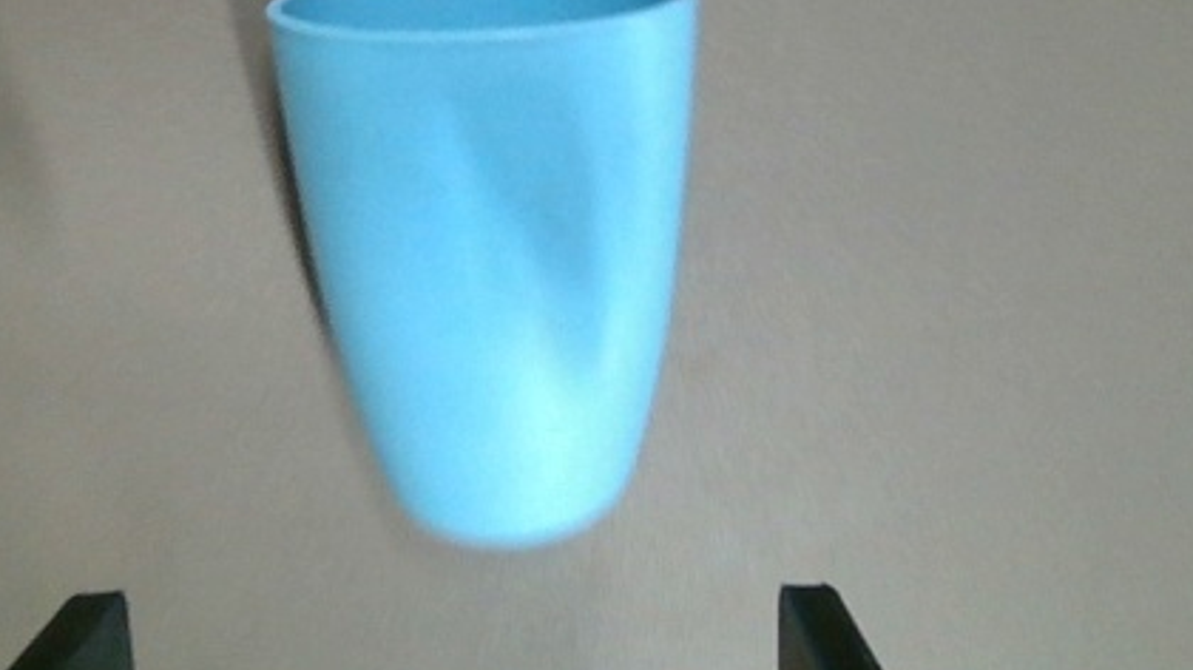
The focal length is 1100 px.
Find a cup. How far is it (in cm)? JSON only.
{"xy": [487, 114], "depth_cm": 19.7}
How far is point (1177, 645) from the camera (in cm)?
32.2
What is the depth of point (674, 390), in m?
0.271
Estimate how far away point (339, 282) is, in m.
0.224
